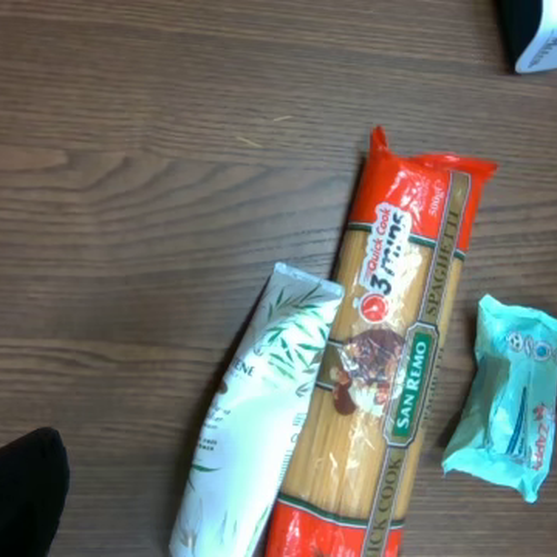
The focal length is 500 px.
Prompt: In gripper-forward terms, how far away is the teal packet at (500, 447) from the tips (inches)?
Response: 6.4

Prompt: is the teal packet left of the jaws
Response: no

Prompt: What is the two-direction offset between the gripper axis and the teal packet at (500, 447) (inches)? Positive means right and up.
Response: 4.3, -6.2

